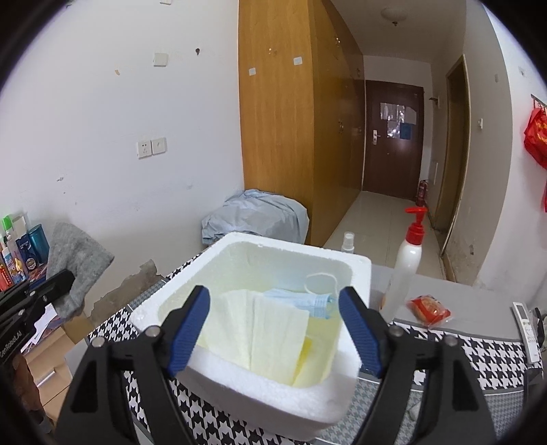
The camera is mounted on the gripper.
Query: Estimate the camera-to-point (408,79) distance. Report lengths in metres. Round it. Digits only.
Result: 2.2
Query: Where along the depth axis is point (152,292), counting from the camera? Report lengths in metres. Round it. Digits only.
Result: 0.4
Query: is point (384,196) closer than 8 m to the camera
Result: yes
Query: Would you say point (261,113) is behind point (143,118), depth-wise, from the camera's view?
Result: yes
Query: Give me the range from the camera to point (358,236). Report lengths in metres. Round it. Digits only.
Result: 2.1
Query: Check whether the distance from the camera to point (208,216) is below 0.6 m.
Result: no
